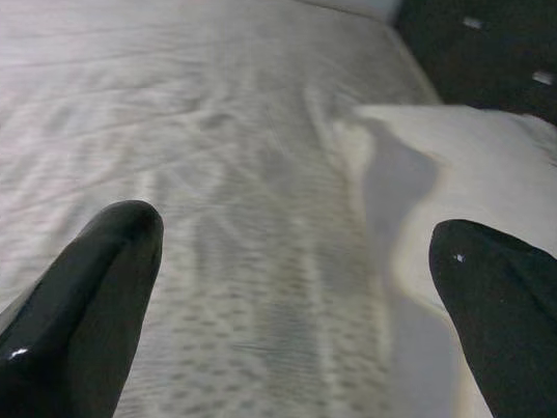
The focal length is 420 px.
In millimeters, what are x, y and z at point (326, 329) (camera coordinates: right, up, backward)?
(52, -130, -460)

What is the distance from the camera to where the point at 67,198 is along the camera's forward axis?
19.15 inches

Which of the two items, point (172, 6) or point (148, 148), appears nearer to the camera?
point (148, 148)

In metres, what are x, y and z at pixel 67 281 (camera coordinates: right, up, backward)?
(-0.033, -0.011, -0.066)

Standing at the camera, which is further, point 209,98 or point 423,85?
point 423,85

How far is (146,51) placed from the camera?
0.78m

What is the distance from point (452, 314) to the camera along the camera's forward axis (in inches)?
3.74

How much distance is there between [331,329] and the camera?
0.46m

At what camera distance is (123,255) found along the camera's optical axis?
76 mm

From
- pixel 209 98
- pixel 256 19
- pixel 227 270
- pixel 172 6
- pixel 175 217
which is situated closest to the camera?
pixel 227 270

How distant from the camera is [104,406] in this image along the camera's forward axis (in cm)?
7.2

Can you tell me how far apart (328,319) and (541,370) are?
1.361 ft

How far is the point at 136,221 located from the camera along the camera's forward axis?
0.290 feet

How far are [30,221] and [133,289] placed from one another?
43.9cm

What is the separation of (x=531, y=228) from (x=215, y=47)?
27.10 inches

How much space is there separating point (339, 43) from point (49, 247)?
86.3 centimetres

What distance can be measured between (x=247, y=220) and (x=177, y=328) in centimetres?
17.6

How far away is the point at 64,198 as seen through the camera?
0.48 metres

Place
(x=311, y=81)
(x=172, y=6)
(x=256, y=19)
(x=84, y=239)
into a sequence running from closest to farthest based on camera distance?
(x=84, y=239) → (x=311, y=81) → (x=172, y=6) → (x=256, y=19)

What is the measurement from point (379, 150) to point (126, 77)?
0.44 m

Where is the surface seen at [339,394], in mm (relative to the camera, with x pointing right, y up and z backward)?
(59, -180, -411)

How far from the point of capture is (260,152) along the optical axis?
0.65 m
